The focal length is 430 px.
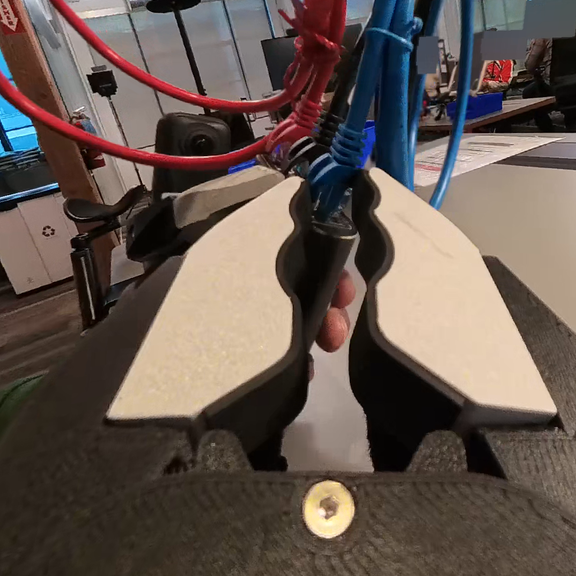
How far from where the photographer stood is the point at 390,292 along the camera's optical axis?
0.085 m

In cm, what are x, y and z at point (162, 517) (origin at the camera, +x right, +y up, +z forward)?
(-1.3, -2.5, 5.7)

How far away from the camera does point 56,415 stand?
73mm

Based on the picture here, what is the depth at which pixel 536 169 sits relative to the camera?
542 mm

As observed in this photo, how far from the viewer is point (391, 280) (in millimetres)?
87

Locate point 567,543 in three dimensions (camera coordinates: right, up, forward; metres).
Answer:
(0.031, -0.027, 0.050)

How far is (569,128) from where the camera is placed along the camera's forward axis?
3728 millimetres

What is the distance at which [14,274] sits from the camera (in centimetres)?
371.4

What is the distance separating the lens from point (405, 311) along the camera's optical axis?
81 millimetres

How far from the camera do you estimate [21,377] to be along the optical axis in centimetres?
249.6

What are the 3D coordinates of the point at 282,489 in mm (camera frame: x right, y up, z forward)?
(0, -23, 57)

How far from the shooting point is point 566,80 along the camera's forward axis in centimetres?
312.1
